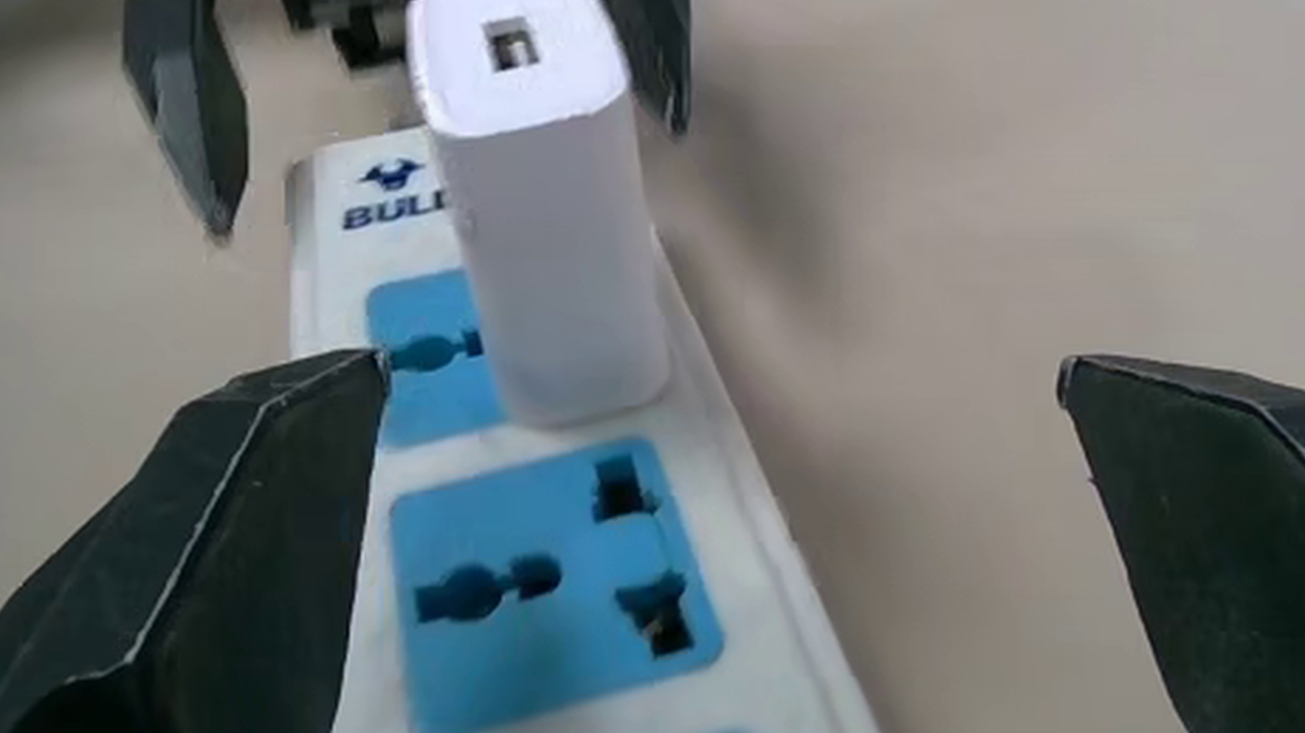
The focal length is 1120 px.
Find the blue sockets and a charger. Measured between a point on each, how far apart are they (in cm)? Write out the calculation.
Blue sockets: at (548, 576), depth ≈ 13.6 cm
Charger: at (542, 215), depth ≈ 13.2 cm
Difference across the image ≈ 4.4 cm
Depth difference = 13.6 - 13.2 = 0.4 cm
Straight-line distance = sqrt(difference across the image^2 + depth difference^2) = sqrt(4.4^2 + 0.4^2) = 4.4 cm
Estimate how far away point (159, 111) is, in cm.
18.6
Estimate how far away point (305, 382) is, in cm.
8.7
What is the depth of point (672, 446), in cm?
14.7
